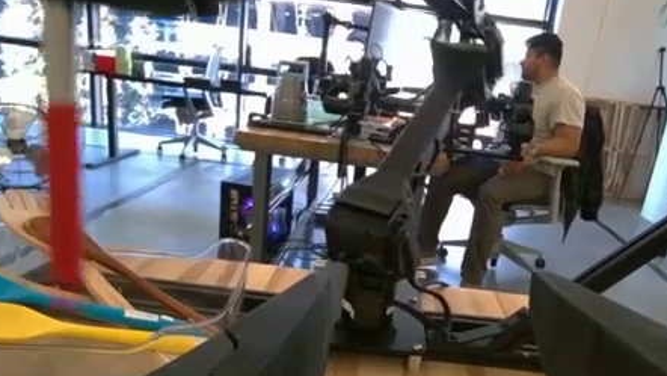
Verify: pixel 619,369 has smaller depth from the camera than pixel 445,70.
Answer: yes
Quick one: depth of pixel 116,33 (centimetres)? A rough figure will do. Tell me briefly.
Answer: Around 420 cm.
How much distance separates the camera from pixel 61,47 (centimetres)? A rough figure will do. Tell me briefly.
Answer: Maybe 30 cm.
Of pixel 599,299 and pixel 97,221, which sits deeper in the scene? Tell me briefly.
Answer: Pixel 97,221, by depth.
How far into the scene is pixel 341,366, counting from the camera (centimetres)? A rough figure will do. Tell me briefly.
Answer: About 48 cm from the camera.
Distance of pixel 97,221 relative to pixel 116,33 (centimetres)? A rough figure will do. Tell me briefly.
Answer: Close to 186 cm.
